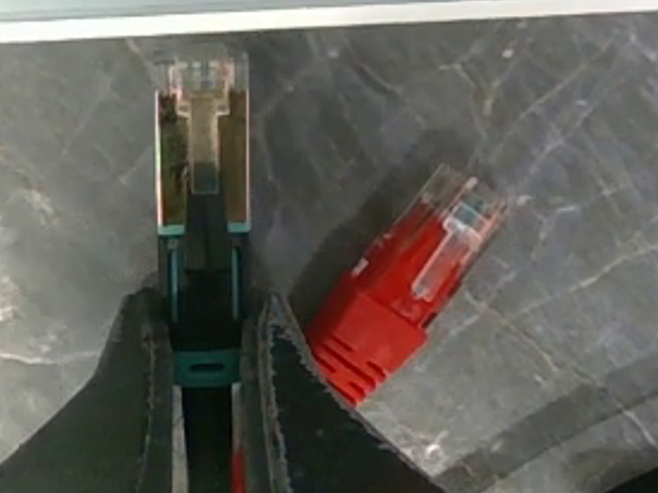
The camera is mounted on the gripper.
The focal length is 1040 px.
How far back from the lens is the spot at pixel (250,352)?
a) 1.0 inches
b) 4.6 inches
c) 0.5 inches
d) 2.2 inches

b)

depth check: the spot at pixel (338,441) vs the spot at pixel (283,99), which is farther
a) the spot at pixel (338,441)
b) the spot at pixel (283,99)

b)

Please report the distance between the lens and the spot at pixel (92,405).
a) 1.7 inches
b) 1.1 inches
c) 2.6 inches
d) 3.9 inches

d)

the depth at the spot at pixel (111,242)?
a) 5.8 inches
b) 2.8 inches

a)

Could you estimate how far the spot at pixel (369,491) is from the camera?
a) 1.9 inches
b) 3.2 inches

b)

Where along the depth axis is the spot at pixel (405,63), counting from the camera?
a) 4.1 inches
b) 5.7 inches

b)

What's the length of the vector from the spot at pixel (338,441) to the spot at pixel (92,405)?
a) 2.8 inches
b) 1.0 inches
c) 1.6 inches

b)

